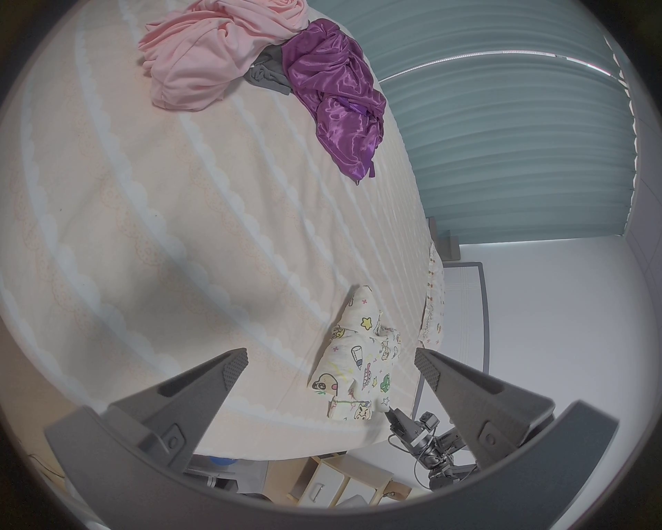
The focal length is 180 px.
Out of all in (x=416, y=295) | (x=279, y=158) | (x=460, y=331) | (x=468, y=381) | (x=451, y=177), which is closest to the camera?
(x=468, y=381)

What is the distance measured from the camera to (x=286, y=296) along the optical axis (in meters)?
0.216

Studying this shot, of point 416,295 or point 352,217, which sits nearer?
point 352,217

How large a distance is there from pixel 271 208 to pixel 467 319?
1.519 meters

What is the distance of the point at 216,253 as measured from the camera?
151 millimetres

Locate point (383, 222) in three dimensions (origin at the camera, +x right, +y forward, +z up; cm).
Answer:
(15.5, 49.3, 12.1)

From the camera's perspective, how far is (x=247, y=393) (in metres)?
0.159

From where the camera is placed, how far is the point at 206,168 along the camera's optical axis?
0.461 ft

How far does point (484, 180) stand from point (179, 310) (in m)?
1.847

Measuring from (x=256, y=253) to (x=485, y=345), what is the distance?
4.910 ft

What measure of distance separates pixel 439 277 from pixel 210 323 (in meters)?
1.292

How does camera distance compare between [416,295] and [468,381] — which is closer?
[468,381]

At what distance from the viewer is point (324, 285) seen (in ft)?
0.905

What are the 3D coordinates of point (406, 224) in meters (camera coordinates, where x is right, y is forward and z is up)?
(0.328, 0.722, 0.174)

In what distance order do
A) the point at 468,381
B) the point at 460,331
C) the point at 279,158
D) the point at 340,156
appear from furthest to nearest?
the point at 460,331 > the point at 340,156 > the point at 279,158 > the point at 468,381

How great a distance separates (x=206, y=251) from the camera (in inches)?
5.64

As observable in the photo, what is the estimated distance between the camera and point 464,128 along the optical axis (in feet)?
2.908

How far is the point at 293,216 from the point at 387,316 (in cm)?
39.0

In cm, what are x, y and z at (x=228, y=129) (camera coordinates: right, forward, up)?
(-11.3, 15.4, 15.2)

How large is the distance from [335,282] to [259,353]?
164 millimetres

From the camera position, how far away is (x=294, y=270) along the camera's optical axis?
0.754 feet

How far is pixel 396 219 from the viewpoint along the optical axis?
0.604 m

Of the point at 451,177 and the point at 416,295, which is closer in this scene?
the point at 416,295
